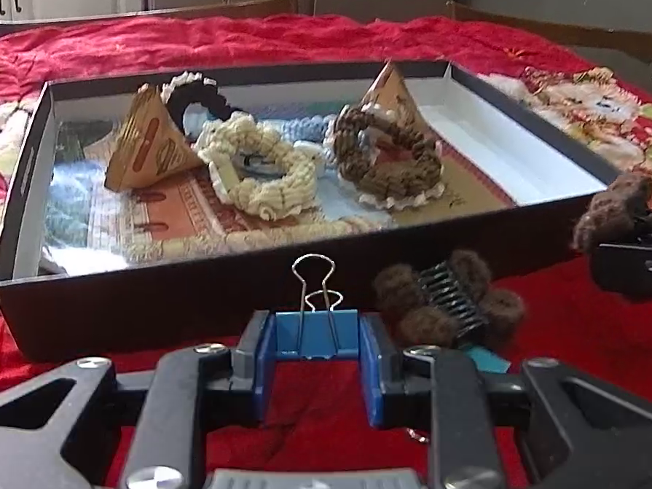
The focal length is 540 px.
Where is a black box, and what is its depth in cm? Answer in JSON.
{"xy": [178, 302], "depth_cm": 19.4}
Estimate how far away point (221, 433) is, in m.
0.173
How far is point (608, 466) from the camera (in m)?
0.057
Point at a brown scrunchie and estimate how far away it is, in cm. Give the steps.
Location: (388, 180)
Endpoints: (333, 136), (438, 182)
Size in the image = sqrt((438 - 333)^2 + (182 - 136)^2) = 115 px
True size: about 6.5 cm
Depth = focal length * true size / size in the image = 540 * 6.5 / 115 = 30.5 cm
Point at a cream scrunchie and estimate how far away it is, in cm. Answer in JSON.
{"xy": [275, 200], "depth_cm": 27.0}
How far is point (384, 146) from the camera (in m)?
0.334
